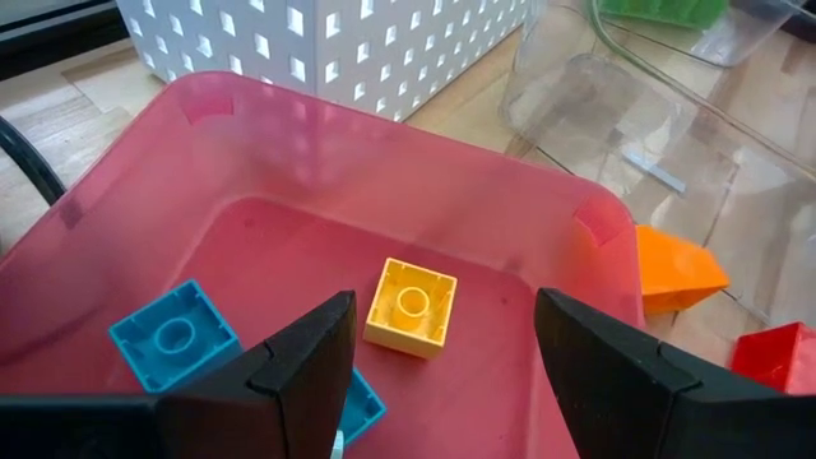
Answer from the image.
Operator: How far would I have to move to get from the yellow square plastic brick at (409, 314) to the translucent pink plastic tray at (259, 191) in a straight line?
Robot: 104 millimetres
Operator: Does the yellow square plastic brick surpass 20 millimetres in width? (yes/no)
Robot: yes
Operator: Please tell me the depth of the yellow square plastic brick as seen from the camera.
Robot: 165 millimetres
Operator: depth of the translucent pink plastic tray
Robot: 211 millimetres
